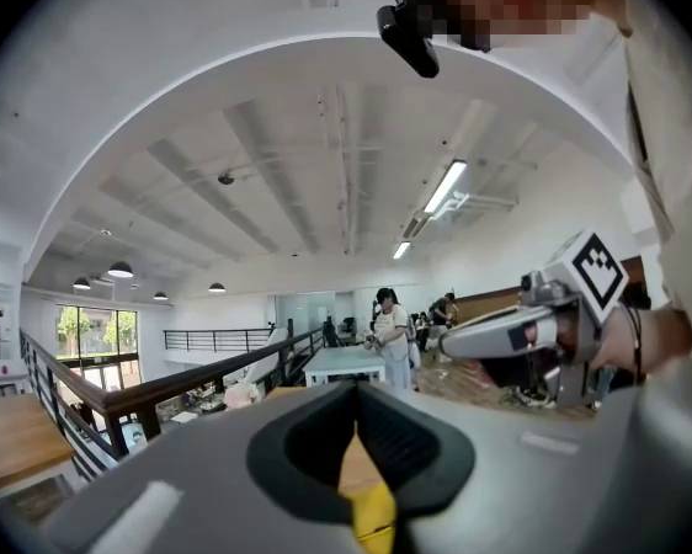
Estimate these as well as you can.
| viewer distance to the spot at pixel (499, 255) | 3.0 meters. |
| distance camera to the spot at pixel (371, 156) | 2.6 meters. |
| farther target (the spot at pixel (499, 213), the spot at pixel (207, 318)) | The spot at pixel (207, 318). |
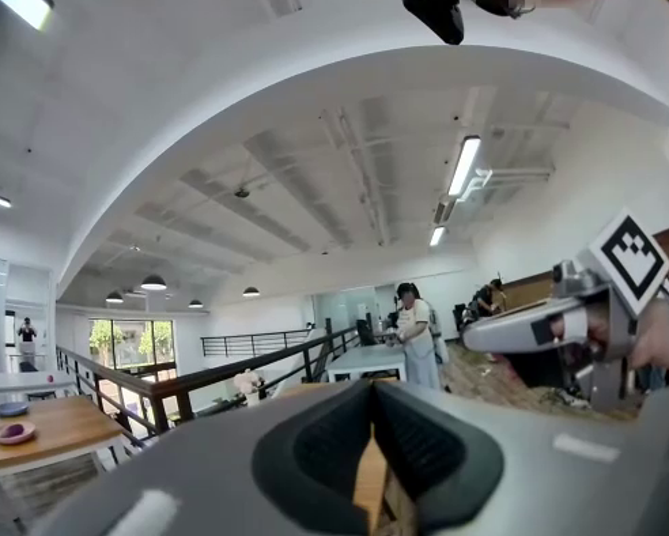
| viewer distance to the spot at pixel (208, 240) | 5.0 meters. |
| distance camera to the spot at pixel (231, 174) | 3.3 meters. |
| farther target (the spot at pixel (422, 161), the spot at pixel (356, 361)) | The spot at pixel (422, 161). |
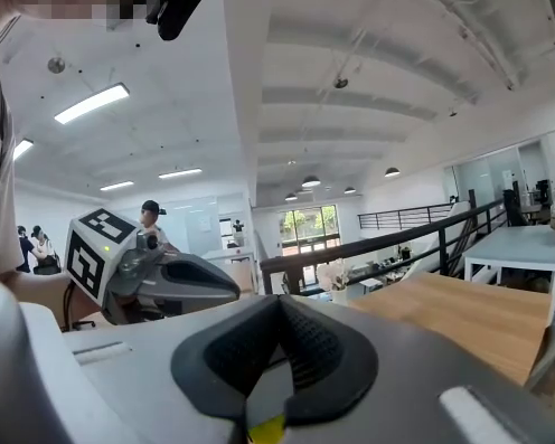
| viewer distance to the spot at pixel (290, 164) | 6.2 meters. |
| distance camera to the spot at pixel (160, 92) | 2.2 meters. |
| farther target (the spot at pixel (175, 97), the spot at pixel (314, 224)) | The spot at pixel (314, 224). |
